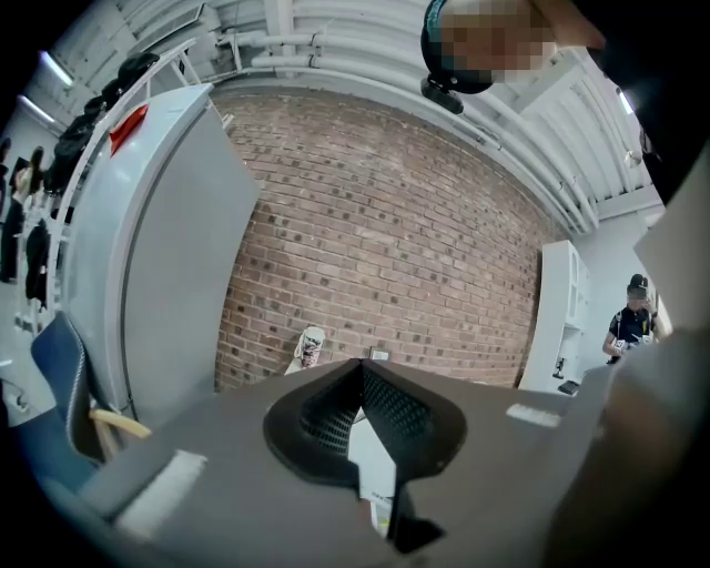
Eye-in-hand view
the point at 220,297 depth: 23.3 in
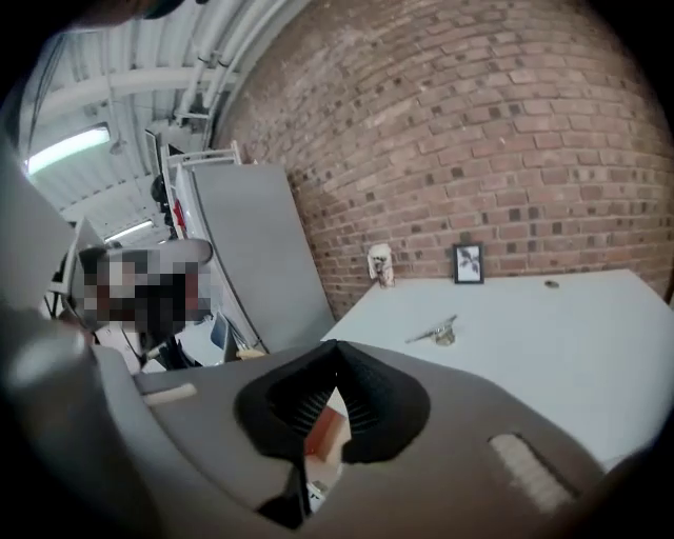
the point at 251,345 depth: 24.3 in
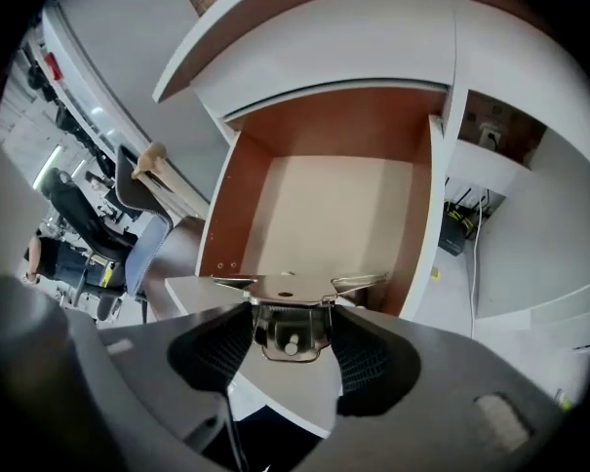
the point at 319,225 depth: 9.1 in
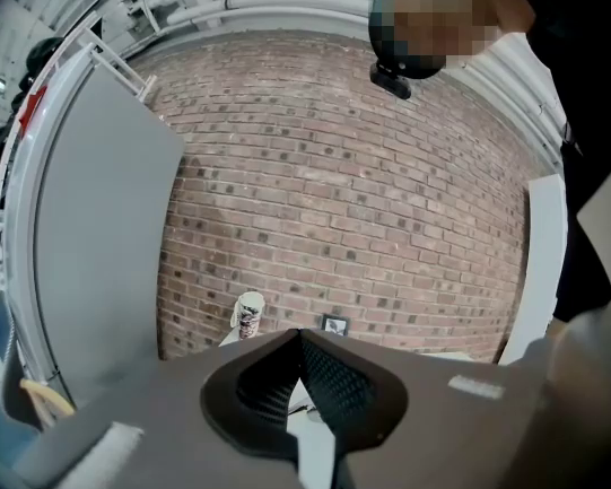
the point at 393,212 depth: 26.0 in
